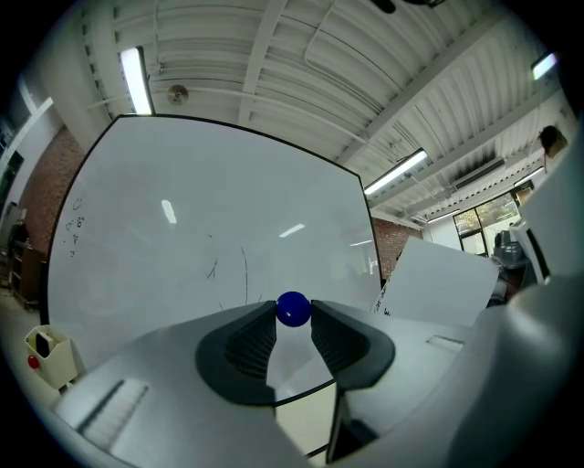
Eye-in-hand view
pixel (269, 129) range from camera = 154 centimeters.
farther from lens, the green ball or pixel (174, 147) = Not visible.
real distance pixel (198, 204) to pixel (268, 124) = 176 centimeters.
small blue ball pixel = (292, 310)
